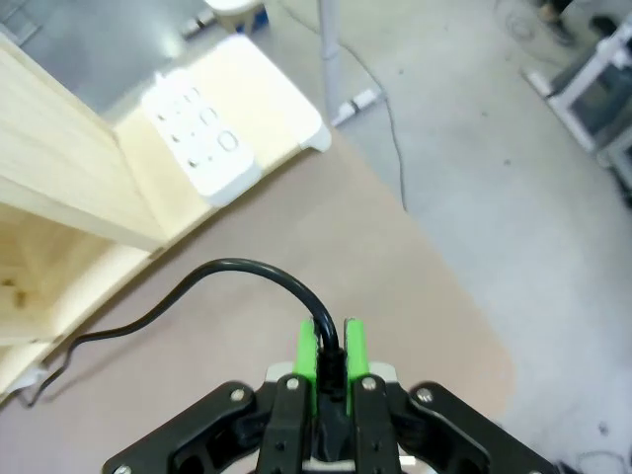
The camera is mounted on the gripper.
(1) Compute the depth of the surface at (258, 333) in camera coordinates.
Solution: 41.2 cm
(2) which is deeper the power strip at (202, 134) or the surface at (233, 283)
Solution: the surface at (233, 283)
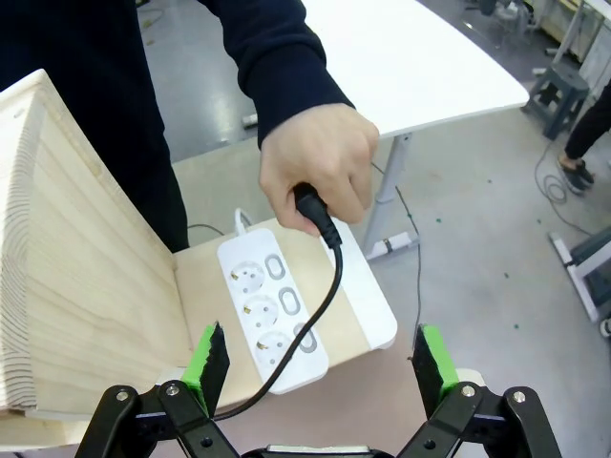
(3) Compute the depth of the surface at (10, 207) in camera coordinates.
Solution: 11.6 cm
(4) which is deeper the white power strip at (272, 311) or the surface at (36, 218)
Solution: the white power strip at (272, 311)
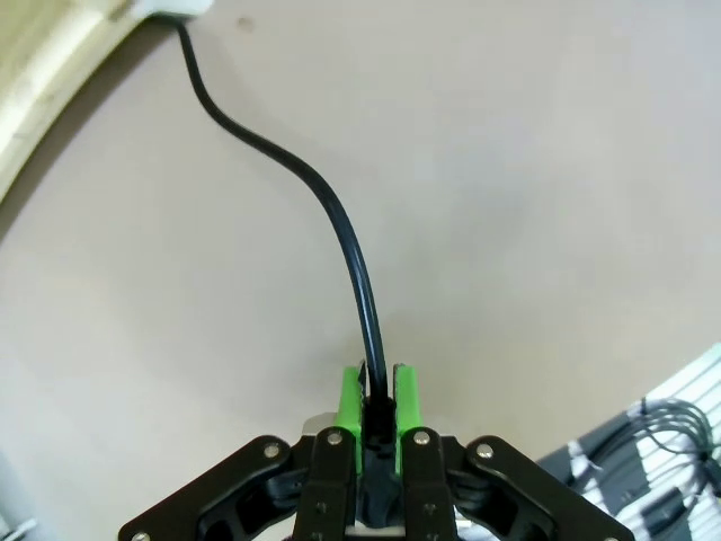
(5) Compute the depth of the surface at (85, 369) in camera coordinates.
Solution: 30.1 cm
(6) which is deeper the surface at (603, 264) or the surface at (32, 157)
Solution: the surface at (32, 157)
